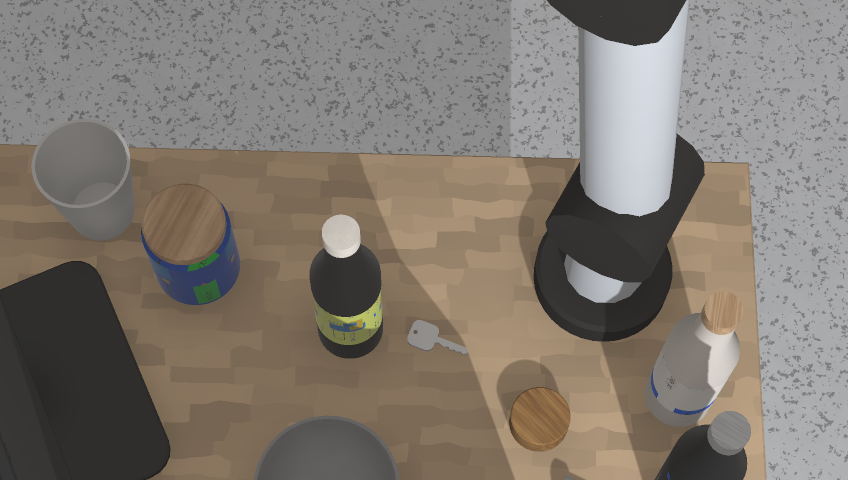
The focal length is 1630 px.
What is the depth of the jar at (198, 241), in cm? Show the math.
True size ≈ 7.6 cm
Endpoints: (149, 258), (232, 230)
Apparent size = sqrt((232 - 149)^2 + (258 - 230)^2) = 88 px
Depth = focal length * true size / apparent size = 1630 * 7.6 / 88 = 140.8 cm
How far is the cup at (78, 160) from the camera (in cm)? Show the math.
True size ≈ 11.4 cm
Endpoints: (50, 130), (132, 218)
Apparent size = sqrt((132 - 50)^2 + (218 - 130)^2) = 120 px
Depth = focal length * true size / apparent size = 1630 * 11.4 / 120 = 154.8 cm
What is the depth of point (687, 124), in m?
2.56
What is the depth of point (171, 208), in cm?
141.3
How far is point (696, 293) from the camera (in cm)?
150.9
